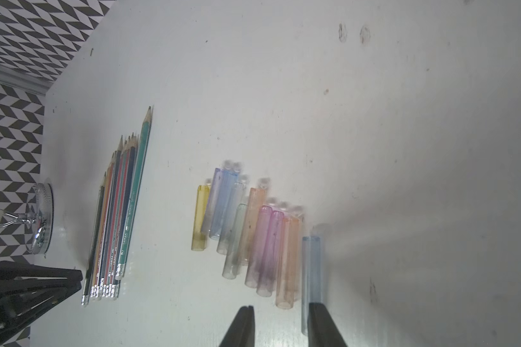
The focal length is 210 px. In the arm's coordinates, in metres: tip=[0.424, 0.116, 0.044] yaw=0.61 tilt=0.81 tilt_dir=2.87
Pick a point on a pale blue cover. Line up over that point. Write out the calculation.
Pale blue cover: pixel (310, 271)
Spot straight below the gripper: (300, 300)
Gap right in the image: about 0.006 m
Gap up in the image: about 0.015 m
Image right, in the arm's axes = (cos(yaw), sin(yaw)) = (cos(0.61), sin(0.61)) = (0.820, 0.573)
Image up, in the arm's axes = (-sin(yaw), cos(yaw)) = (-0.573, 0.820)
Move = gap right * image right + gap up * image up = 0.006 * (0.820, 0.573) + 0.015 * (-0.573, 0.820) = (-0.004, 0.016) m
Goal = tip + move = (0.424, 0.116) + (-0.004, 0.016) = (0.420, 0.132) m
Distance to move = sqrt((-0.004)^2 + 0.016^2) = 0.016 m
Already lined up (within 0.02 m)? 0.016 < 0.02, so yes
